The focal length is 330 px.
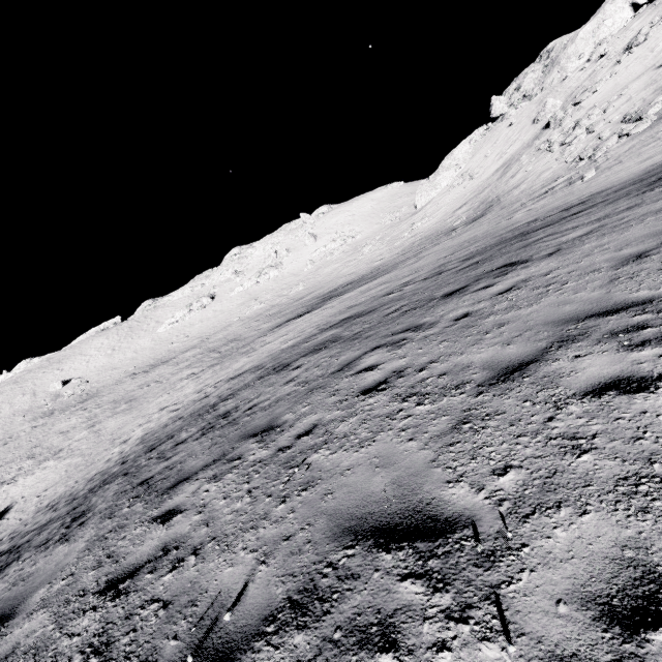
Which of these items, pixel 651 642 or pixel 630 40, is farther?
pixel 630 40

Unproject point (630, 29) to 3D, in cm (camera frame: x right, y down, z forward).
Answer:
(3195, -3217, 3531)

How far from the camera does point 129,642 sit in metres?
2.86

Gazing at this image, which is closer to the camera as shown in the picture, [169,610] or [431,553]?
[431,553]

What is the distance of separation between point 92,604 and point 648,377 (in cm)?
614

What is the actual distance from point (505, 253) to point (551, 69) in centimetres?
5146

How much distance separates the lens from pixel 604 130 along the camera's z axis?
2656 centimetres

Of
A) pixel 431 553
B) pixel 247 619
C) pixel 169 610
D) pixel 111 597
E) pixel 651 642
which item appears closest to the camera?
pixel 651 642

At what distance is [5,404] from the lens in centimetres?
5481

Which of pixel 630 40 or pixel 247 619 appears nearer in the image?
pixel 247 619

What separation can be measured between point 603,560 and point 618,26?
197 feet

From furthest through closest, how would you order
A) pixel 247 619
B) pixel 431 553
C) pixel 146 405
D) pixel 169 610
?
pixel 146 405
pixel 169 610
pixel 247 619
pixel 431 553

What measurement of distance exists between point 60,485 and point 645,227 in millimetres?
31198

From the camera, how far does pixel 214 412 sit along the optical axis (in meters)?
11.0

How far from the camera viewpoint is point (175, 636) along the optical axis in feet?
8.80

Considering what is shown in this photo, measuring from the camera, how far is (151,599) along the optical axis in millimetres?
3268

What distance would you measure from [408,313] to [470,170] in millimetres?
49154

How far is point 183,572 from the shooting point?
135 inches

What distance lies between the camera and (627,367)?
3.23 metres

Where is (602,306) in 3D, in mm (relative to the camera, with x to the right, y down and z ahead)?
(3820, -342, 4656)

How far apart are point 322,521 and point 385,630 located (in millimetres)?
1213

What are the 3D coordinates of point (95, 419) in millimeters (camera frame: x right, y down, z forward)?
(-24972, 9385, 35125)

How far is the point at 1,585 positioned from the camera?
6328 millimetres
